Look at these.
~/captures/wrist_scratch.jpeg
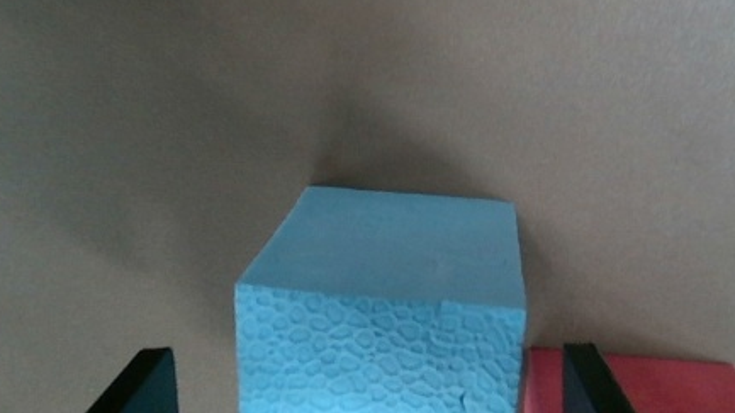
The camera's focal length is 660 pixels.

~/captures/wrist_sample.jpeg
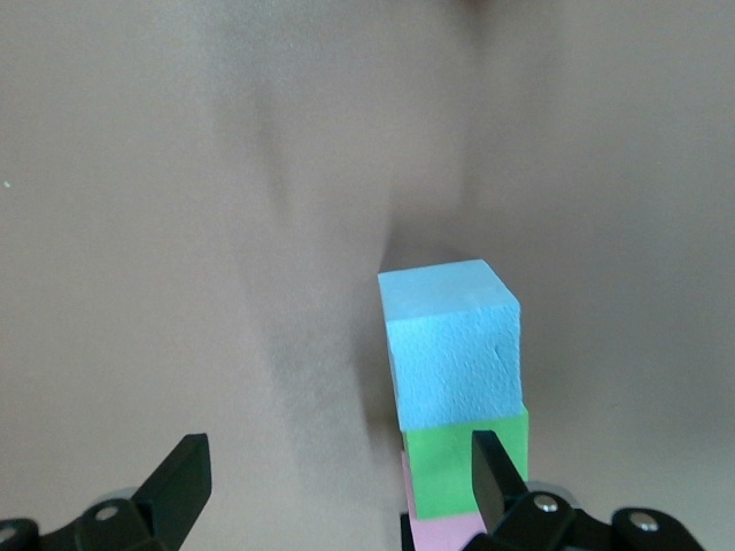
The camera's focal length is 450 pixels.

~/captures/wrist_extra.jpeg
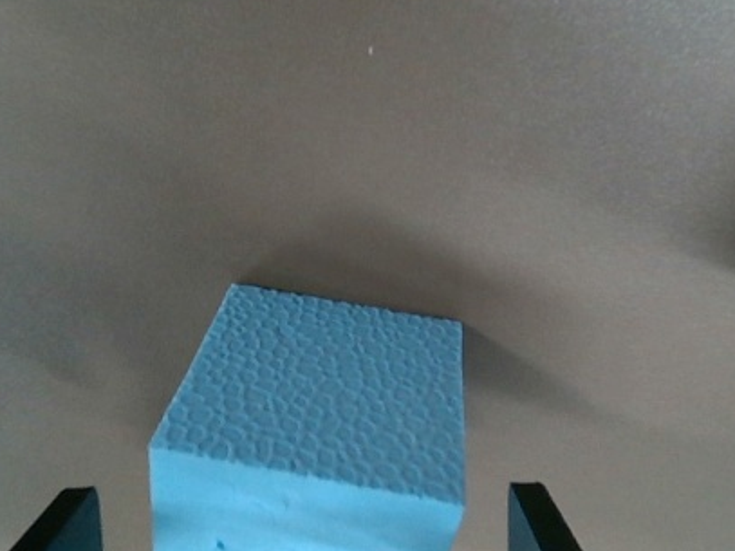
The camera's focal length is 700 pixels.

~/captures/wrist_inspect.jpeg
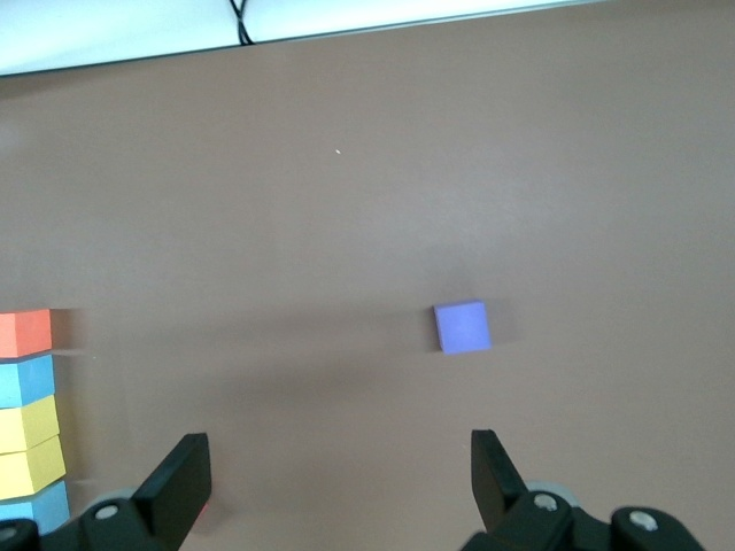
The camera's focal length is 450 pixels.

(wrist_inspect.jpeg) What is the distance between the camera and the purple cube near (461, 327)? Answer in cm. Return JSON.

{"estimate_cm": 56.4}

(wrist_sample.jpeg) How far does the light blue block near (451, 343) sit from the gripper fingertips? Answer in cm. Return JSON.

{"estimate_cm": 5.5}

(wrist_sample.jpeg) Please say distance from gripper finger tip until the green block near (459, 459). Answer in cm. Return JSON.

{"estimate_cm": 5.9}

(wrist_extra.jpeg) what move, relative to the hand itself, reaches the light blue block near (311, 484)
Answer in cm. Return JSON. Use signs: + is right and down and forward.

{"right_cm": 0.3, "down_cm": -1.7, "forward_cm": -2.9}

